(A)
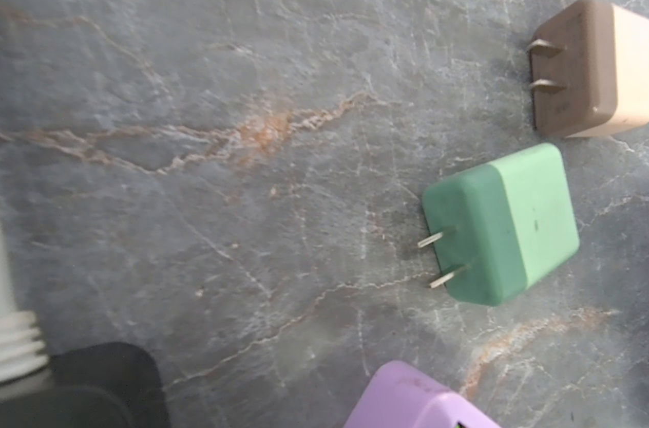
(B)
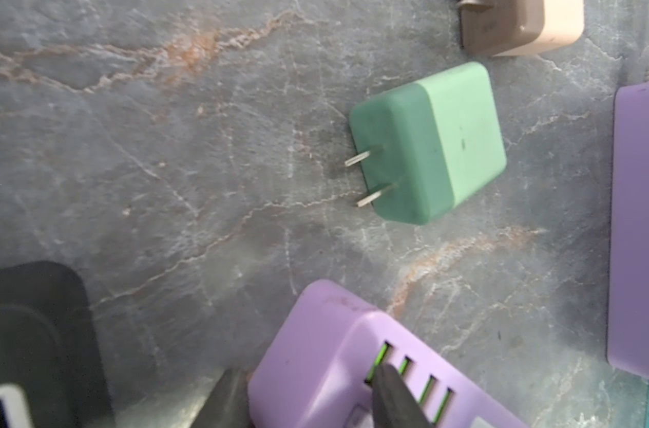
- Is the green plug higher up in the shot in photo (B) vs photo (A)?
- yes
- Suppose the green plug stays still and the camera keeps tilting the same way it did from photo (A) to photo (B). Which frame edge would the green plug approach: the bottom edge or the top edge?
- the top edge
